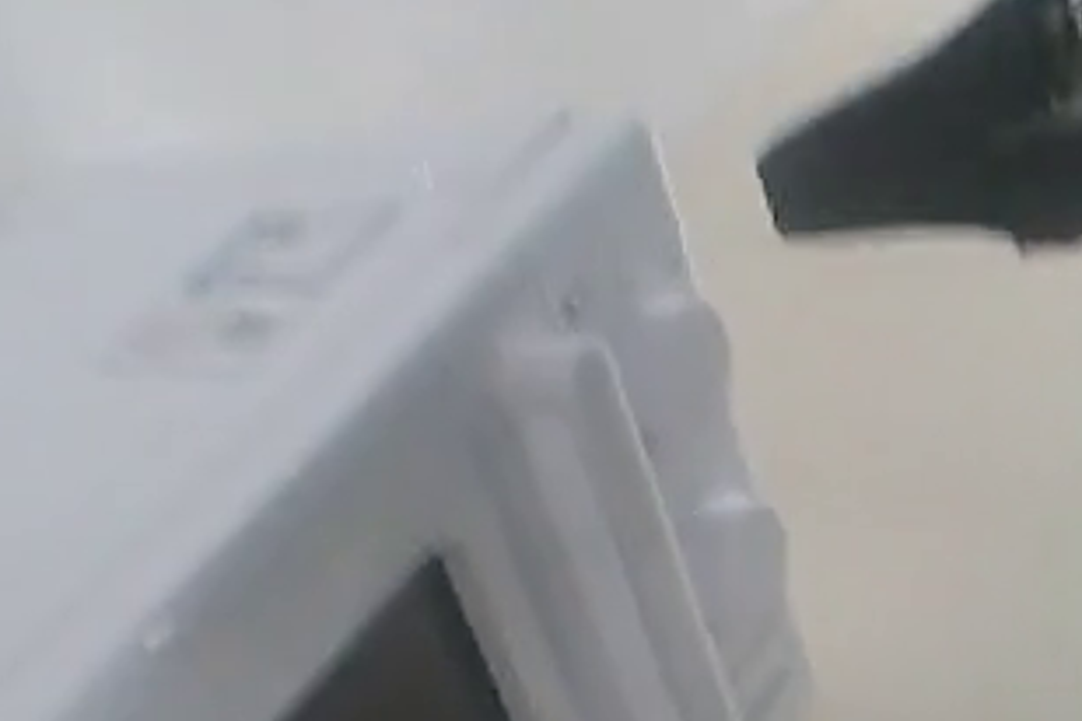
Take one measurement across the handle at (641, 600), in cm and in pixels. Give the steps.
Physical size ≈ 3.1 cm
Edge pixels: (588, 619), (691, 583)
Apparent size = √((691 - 588)² + (619 - 583)²) = 109 px
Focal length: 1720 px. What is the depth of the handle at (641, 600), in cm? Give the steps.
Depth = focal length × physical size / apparent size = 1720 × 3.1 / 109 = 48.9 cm
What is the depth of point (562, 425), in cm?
47.4
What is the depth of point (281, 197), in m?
0.606
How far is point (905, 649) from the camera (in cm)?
68.2
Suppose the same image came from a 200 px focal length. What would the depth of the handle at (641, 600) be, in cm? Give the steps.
Depth = focal length × physical size / apparent size = 200 × 3.1 / 109 = 5.7 cm
